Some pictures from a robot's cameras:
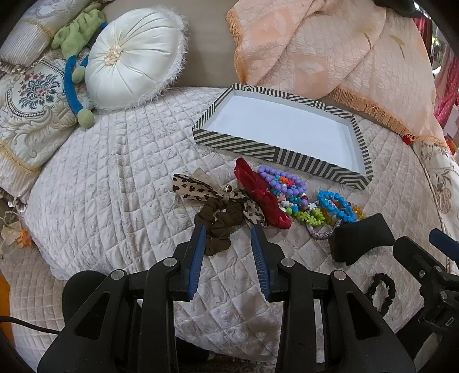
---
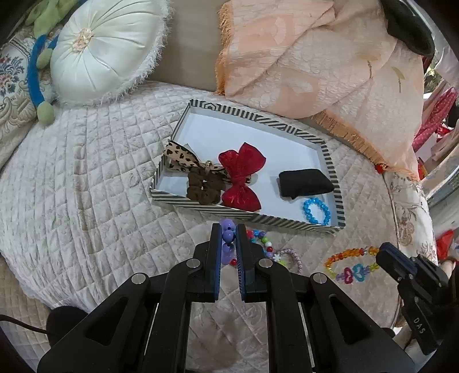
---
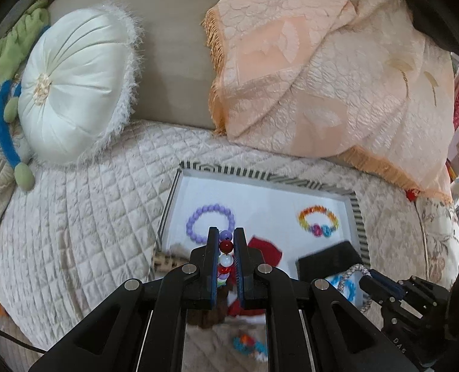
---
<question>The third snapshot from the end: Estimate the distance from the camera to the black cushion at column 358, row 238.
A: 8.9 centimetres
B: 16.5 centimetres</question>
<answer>B: 16.5 centimetres</answer>
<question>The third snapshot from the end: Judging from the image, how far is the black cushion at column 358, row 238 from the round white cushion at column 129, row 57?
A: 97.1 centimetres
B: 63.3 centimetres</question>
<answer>B: 63.3 centimetres</answer>
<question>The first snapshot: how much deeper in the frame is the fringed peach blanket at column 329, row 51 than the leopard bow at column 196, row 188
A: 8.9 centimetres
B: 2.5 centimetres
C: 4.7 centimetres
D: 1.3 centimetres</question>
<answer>A: 8.9 centimetres</answer>
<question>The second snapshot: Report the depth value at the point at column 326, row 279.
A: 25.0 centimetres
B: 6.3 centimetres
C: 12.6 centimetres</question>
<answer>B: 6.3 centimetres</answer>
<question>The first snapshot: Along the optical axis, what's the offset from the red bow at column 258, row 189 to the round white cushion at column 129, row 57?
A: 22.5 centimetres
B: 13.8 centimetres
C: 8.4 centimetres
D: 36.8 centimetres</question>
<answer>B: 13.8 centimetres</answer>
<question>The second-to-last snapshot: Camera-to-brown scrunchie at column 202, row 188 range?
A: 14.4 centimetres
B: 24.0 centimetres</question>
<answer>B: 24.0 centimetres</answer>
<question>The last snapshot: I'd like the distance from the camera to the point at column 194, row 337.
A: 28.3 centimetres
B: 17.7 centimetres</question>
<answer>B: 17.7 centimetres</answer>
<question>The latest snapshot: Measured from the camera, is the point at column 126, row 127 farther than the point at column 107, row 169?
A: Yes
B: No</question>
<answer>A: Yes</answer>
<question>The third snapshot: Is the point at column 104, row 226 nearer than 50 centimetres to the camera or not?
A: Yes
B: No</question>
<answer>A: Yes</answer>
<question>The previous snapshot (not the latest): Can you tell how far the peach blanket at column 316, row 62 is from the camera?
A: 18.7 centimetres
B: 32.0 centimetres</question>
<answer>B: 32.0 centimetres</answer>
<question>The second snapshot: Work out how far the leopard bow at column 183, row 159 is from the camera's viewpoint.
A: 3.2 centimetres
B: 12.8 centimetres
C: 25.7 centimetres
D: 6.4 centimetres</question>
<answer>C: 25.7 centimetres</answer>
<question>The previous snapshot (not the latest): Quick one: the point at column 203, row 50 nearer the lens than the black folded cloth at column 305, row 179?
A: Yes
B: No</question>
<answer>B: No</answer>
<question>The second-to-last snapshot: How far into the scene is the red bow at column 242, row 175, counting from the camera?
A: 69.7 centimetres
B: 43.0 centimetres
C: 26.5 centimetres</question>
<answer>C: 26.5 centimetres</answer>
